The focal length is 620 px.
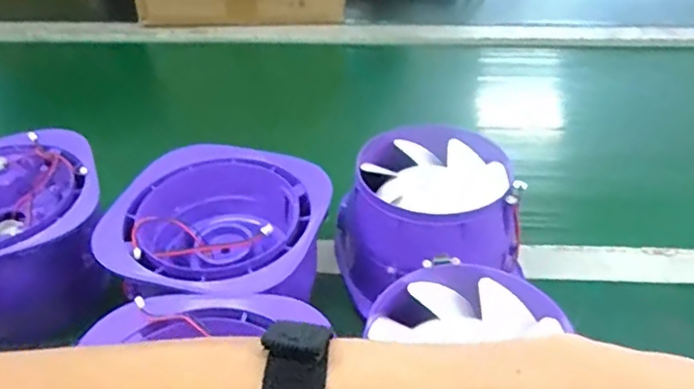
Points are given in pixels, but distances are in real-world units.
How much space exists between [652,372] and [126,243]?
0.307 m

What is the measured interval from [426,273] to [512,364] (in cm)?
14.9

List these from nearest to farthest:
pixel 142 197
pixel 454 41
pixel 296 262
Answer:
pixel 296 262
pixel 142 197
pixel 454 41

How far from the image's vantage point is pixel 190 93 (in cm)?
94.8

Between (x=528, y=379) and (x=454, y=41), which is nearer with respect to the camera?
(x=528, y=379)

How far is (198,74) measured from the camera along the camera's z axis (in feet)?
3.011

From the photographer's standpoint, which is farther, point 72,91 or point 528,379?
point 72,91

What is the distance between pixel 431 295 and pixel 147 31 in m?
0.661

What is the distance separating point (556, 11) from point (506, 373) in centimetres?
87.1

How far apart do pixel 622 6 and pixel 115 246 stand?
932 mm

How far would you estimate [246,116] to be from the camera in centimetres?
96.2

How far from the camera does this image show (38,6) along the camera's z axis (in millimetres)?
1019

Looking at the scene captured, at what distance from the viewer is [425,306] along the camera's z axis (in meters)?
0.366

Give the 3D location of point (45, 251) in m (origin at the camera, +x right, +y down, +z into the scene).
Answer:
(-0.200, 0.038, 0.413)

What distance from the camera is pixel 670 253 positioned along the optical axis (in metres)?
0.510

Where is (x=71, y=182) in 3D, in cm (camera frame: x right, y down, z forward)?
(-19.5, -0.9, 44.1)

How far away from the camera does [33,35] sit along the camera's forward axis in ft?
3.006

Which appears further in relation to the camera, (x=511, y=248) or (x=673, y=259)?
(x=673, y=259)

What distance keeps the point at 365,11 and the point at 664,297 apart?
0.763 meters

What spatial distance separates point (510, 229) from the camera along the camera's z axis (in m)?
0.433

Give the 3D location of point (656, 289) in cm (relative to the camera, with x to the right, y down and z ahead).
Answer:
(24.4, 7.5, 49.0)

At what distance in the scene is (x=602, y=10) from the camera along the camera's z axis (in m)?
0.996

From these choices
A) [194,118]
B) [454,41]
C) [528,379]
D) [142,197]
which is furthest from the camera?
[194,118]
